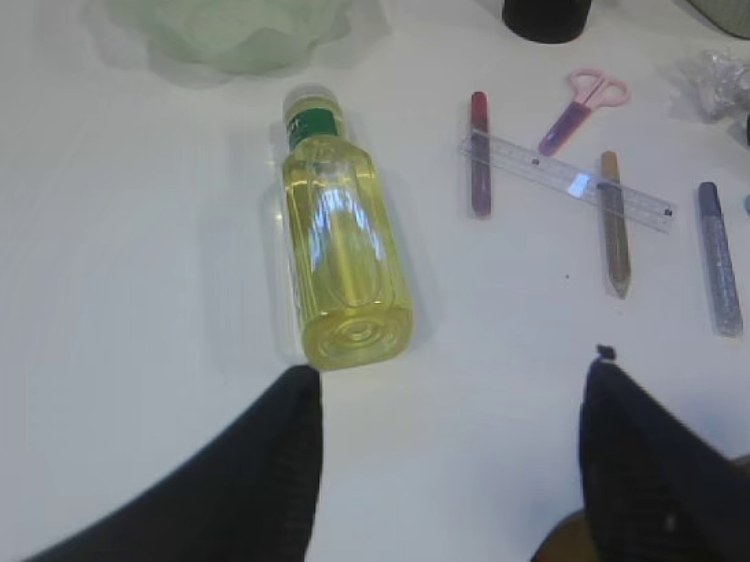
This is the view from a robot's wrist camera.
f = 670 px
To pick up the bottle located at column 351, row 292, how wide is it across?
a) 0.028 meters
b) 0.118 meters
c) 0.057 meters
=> c
